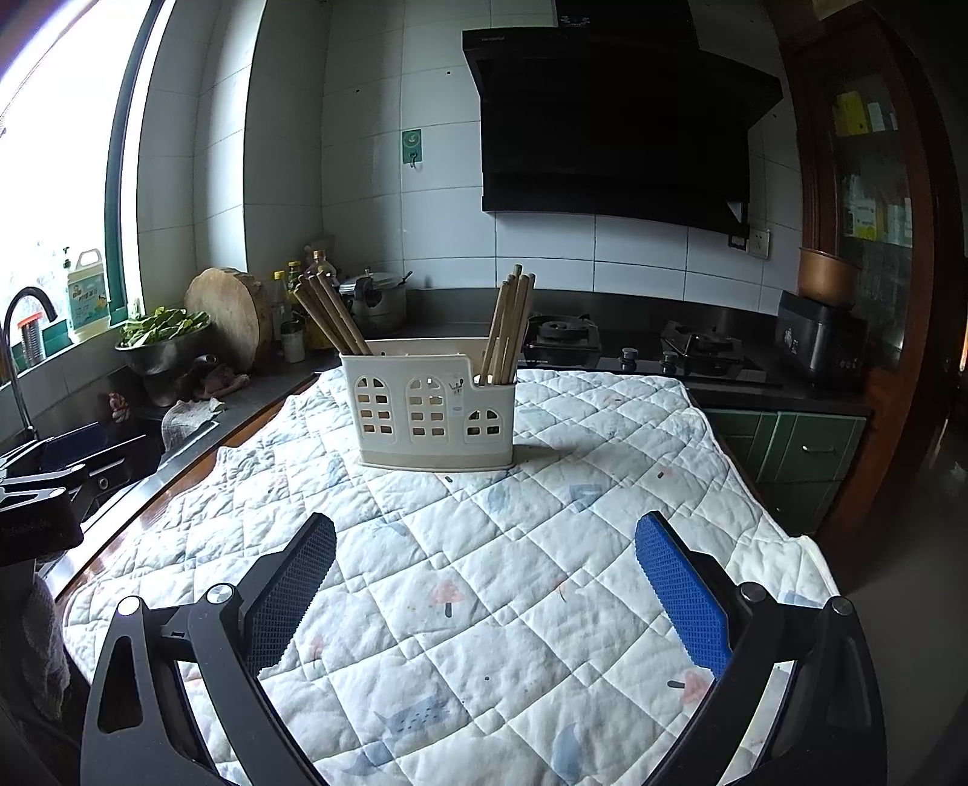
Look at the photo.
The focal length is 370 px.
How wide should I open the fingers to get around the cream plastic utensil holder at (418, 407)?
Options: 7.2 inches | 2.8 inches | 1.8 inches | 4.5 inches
7.2 inches
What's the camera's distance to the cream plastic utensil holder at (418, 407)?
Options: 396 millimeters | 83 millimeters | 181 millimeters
396 millimeters
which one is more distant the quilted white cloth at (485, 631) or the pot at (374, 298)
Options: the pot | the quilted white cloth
the pot
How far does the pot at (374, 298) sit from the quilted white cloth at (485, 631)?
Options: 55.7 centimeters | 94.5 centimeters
94.5 centimeters
